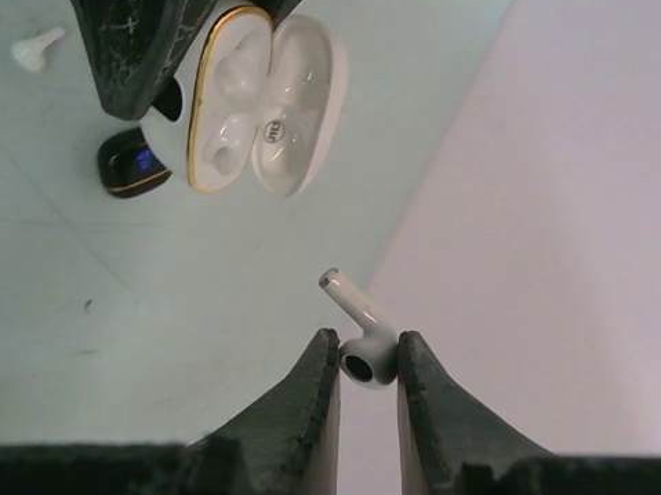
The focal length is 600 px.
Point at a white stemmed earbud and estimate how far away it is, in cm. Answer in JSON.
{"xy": [28, 50], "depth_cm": 32.1}
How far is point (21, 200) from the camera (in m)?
0.363
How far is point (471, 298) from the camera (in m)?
0.777
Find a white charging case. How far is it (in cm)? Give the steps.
Pixel: (258, 73)
Endpoints: (200, 191), (312, 19)
Size in the image = sqrt((312 - 200)^2 + (191 - 19)^2) = 205 px
Physical size ≈ 5.4 cm
Depth = focal length * physical size / size in the image = 600 * 5.4 / 205 = 15.8 cm
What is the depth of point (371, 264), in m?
0.845
